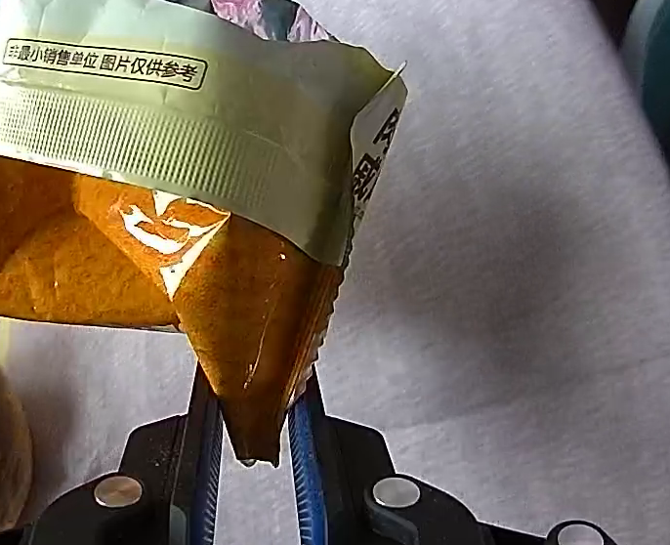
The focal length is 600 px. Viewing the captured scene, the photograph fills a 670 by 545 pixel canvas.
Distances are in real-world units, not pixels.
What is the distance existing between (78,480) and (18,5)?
171mm

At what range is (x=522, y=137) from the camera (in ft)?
0.572

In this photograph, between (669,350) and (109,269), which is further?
(669,350)

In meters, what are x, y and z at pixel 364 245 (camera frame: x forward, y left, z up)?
(0.184, -0.009, 0.008)

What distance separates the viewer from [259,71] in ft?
0.285

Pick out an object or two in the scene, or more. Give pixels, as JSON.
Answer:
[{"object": "orange snack bag", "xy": [157, 204]}]

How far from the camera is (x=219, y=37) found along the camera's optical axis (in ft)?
0.280

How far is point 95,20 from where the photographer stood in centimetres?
8.5

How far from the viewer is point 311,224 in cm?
9.5

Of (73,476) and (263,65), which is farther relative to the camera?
(73,476)

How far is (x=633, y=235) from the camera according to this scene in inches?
6.07

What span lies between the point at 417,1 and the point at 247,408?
164 millimetres

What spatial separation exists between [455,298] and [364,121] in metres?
0.083

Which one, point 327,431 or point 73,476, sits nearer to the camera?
point 327,431

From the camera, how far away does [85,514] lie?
70mm

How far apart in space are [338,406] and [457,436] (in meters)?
0.036

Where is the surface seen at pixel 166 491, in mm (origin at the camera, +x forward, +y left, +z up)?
(80, 23, -32)

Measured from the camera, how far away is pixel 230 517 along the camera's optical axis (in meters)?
0.174
